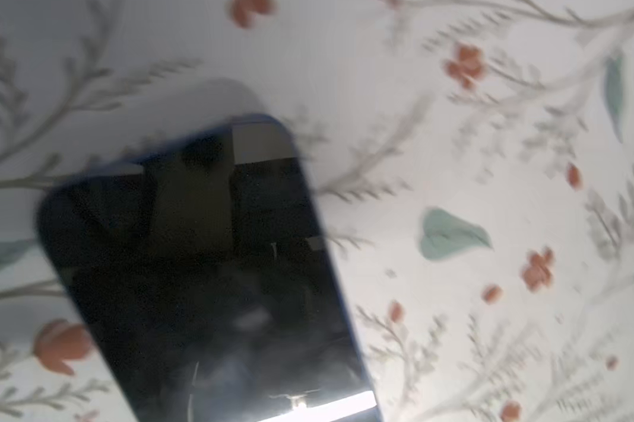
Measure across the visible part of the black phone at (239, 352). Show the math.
Real size ≈ 7.6 cm
Edges: (127, 398), (346, 310)
Apparent size = sqrt((346 - 127)^2 + (398 - 310)^2) = 236 px
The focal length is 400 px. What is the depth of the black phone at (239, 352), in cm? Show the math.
Depth = focal length * real size / apparent size = 400 * 7.6 / 236 = 12.9 cm
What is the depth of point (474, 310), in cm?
16.2
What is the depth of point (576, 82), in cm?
15.4
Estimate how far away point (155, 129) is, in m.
0.115
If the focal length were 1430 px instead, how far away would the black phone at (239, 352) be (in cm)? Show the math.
Depth = focal length * real size / apparent size = 1430 * 7.6 / 236 = 46.1 cm
